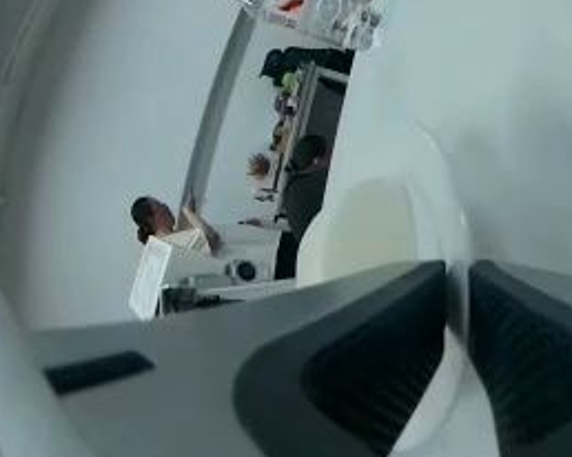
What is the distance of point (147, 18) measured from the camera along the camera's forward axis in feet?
8.067

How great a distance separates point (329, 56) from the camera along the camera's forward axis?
7.639ft

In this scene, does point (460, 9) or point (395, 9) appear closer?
point (460, 9)

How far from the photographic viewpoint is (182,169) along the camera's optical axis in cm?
268.4

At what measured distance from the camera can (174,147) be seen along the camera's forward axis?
265.1cm

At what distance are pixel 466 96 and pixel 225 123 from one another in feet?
8.658

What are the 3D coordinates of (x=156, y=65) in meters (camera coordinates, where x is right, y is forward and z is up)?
(-1.060, 2.534, 1.118)

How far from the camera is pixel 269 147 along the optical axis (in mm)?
2691

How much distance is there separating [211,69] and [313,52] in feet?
2.607

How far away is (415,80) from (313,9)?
19.8cm

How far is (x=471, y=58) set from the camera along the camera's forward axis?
0.544ft

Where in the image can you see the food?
(358, 225)

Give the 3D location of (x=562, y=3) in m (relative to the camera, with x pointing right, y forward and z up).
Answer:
(0.114, 0.088, 0.093)

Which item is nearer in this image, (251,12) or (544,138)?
(544,138)

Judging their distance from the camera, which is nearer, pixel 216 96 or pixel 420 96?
pixel 420 96

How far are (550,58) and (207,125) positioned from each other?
107.58 inches

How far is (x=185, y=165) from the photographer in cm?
267.8

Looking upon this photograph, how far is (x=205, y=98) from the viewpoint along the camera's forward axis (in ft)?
8.450
